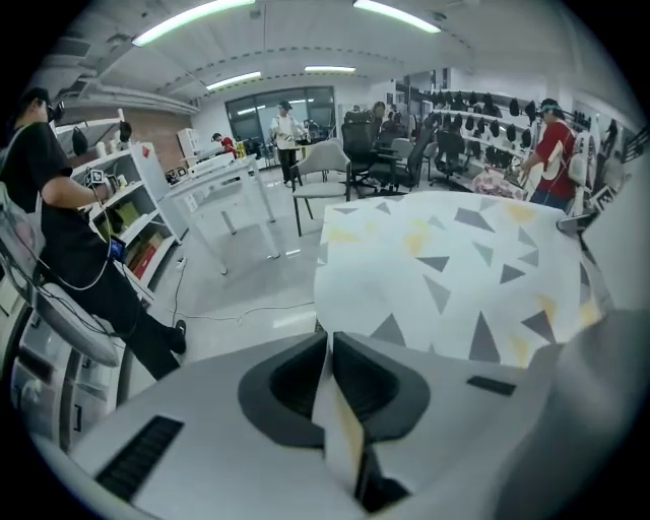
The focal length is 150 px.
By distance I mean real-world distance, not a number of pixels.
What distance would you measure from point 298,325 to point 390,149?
227.8 cm

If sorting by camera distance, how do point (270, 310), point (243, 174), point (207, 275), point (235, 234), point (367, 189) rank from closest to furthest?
point (243, 174)
point (270, 310)
point (207, 275)
point (235, 234)
point (367, 189)

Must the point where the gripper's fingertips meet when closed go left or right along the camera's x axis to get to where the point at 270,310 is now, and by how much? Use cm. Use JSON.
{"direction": "left", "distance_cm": 42.2}

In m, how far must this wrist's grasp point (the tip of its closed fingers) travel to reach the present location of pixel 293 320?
0.955

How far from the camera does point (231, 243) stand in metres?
1.632

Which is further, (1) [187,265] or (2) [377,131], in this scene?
(2) [377,131]

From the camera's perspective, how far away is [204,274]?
1301mm

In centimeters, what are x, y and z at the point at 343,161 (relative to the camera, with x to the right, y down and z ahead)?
(13.6, -88.5, 126.5)

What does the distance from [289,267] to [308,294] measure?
0.323 meters

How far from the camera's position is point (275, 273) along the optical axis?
1.255 meters

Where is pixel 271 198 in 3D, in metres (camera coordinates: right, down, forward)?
(-0.997, -1.047, 2.483)

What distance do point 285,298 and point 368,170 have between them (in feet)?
5.879

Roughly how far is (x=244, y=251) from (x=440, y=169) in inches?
134.67

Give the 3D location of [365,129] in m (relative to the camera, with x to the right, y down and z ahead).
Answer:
(0.530, -1.895, 1.827)

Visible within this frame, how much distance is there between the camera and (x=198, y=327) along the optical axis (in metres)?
0.915

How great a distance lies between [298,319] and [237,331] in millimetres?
446

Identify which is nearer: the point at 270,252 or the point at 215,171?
the point at 215,171

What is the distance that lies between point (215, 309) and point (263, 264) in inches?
22.04

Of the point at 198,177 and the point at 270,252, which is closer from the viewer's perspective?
the point at 198,177

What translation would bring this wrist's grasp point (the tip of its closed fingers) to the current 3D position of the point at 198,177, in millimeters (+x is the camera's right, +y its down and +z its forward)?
(-921, -624, 698)

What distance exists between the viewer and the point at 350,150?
6.720 ft

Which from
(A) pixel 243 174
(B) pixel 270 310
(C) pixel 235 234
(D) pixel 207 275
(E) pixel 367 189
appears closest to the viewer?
(A) pixel 243 174

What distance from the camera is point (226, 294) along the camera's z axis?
1.131 metres

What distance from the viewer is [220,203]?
2.990 feet

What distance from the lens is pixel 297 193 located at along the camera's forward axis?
4.014ft

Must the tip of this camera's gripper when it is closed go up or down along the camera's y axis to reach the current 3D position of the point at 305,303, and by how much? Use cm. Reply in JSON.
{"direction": "down", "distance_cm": 26.1}

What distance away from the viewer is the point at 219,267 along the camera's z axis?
1.233 m
